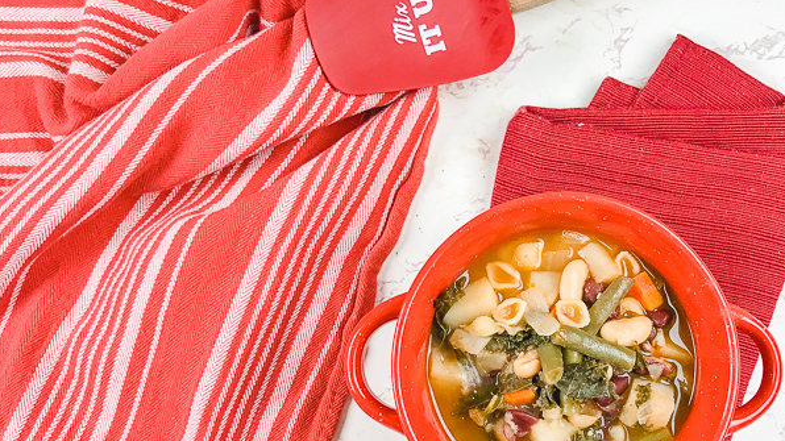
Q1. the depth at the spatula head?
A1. 53.9 cm

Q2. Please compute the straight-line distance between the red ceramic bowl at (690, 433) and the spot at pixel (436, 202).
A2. 18.1 cm

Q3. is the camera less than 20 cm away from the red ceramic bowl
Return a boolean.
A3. false

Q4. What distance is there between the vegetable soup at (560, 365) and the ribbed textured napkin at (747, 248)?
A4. 10.9 cm

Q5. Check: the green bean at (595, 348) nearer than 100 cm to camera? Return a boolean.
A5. true

